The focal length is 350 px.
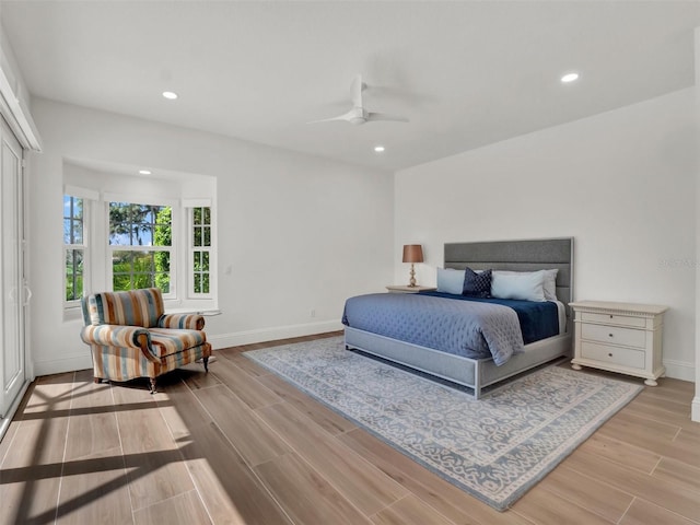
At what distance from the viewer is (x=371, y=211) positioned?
20.0 feet

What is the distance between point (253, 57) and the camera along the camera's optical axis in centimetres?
274

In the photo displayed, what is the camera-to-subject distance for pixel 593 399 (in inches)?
111

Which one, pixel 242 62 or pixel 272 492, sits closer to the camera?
pixel 272 492

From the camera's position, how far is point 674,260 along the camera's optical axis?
335 cm

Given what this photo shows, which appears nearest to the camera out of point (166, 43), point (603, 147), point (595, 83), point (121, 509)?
point (121, 509)

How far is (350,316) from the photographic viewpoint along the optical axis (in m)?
4.23

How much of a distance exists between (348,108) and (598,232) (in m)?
3.06

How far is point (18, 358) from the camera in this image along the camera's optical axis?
3.00 metres

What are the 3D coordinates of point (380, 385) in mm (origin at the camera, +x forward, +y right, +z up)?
(3148, 271, -1110)

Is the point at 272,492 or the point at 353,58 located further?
the point at 353,58

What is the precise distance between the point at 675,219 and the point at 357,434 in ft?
11.8

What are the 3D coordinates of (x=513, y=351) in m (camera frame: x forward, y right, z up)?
(3.02, 1.42, -0.77)

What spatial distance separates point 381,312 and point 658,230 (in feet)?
9.38

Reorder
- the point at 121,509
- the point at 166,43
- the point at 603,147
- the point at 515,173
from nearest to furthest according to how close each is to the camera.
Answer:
the point at 121,509, the point at 166,43, the point at 603,147, the point at 515,173

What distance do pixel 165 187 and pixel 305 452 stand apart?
4101 millimetres

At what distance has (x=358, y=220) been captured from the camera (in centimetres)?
592

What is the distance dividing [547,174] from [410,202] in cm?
230

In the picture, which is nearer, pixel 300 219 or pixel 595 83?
pixel 595 83

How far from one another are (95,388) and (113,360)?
0.29 m

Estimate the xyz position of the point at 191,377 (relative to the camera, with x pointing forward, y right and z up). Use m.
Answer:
(3.42, -1.55, -1.13)

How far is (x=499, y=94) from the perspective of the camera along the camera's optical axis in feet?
11.0

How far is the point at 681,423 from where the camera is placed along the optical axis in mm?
2420
